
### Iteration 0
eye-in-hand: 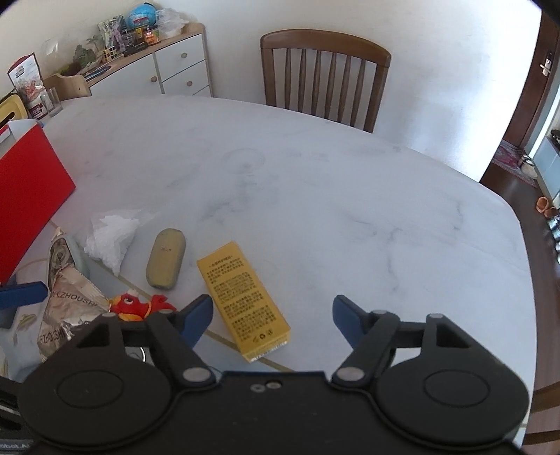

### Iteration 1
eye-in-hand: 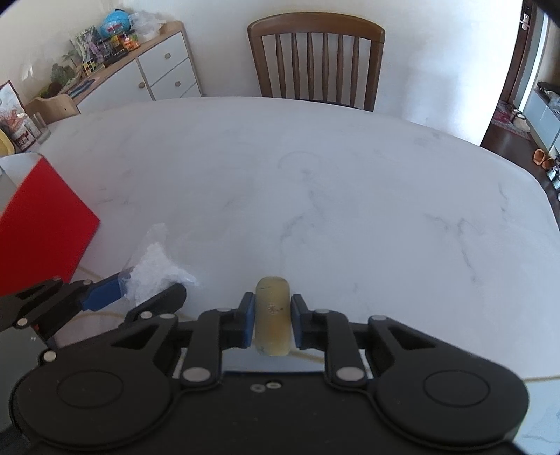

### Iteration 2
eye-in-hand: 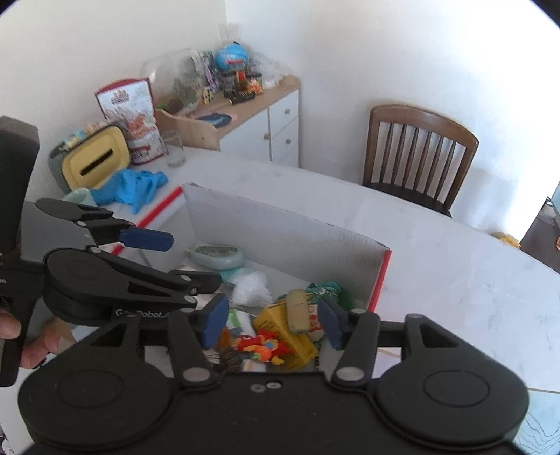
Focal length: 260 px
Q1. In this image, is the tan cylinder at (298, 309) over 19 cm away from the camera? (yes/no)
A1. yes

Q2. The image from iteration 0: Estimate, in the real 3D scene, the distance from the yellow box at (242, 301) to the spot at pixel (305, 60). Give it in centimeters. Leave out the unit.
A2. 93.0

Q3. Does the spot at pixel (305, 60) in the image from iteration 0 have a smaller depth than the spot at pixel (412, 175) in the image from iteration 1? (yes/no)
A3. no

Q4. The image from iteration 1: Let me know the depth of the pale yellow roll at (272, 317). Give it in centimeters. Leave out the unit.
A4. 13.6

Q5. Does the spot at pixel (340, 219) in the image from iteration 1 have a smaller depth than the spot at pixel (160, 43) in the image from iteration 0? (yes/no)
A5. yes

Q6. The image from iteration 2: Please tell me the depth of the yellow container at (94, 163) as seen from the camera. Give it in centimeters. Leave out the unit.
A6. 48.0

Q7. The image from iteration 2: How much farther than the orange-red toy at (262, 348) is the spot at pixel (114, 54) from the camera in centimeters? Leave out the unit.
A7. 31.1

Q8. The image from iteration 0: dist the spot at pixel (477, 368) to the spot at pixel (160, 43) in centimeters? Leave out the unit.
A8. 114.6

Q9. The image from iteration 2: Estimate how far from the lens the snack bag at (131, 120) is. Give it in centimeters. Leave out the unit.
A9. 52.4

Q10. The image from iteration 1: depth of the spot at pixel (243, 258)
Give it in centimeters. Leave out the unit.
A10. 20.7

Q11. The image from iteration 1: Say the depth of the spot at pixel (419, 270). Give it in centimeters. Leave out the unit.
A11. 18.3

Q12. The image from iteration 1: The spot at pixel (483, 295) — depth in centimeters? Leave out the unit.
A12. 16.2

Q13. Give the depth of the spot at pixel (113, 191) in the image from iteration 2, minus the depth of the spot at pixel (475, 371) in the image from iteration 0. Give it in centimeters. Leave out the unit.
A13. 44.0

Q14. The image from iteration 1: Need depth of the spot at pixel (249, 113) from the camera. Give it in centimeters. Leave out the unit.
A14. 31.3

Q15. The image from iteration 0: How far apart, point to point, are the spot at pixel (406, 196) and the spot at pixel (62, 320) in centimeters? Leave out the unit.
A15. 31.3

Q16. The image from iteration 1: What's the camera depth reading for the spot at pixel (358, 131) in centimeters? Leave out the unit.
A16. 27.2

